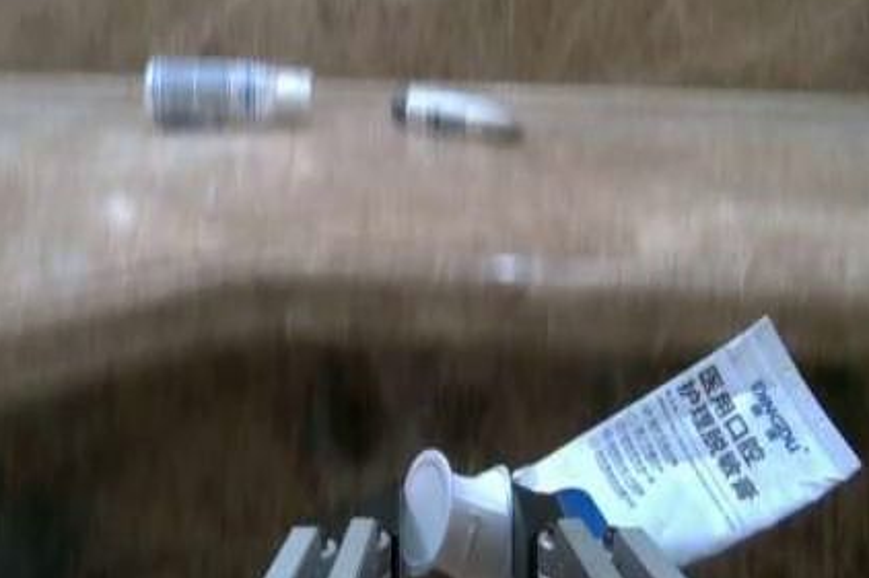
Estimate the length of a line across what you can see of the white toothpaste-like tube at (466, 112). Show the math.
True size ≈ 10.1 cm
Edges: (393, 105), (512, 117)
Size in the image = sqrt((512 - 393)^2 + (117 - 105)^2) = 120 px
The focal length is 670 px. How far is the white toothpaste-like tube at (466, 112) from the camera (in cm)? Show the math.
Depth = focal length * true size / size in the image = 670 * 10.1 / 120 = 56.4 cm
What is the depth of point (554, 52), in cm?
67.6
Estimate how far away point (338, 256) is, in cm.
32.3
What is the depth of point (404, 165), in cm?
47.6
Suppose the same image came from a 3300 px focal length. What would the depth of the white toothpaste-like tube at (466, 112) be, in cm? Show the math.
Depth = focal length * true size / size in the image = 3300 * 10.1 / 120 = 277.8 cm
